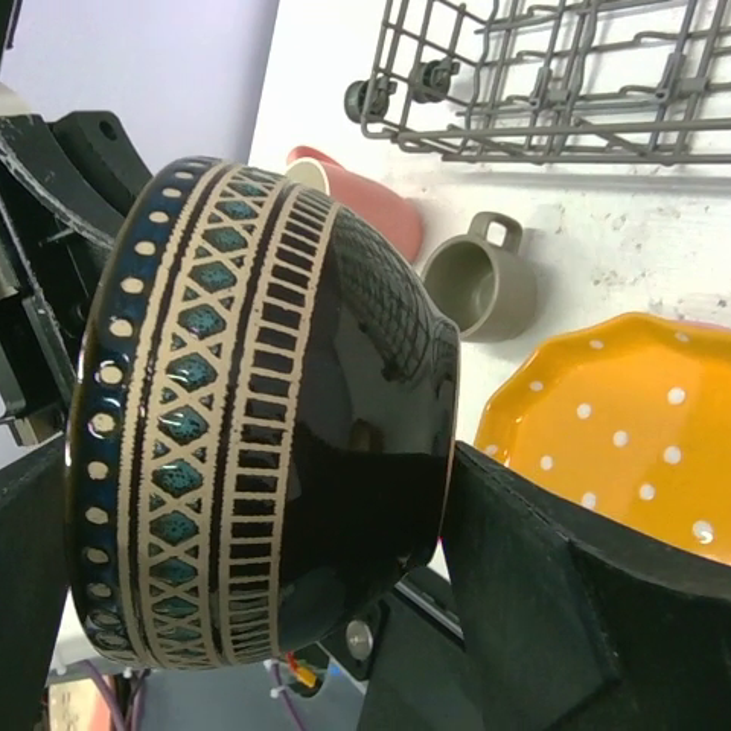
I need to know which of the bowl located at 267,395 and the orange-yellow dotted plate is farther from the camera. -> orange-yellow dotted plate
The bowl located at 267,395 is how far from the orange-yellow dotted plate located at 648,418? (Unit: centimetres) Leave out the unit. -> 27.9
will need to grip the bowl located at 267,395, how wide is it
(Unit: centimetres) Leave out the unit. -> 6.9
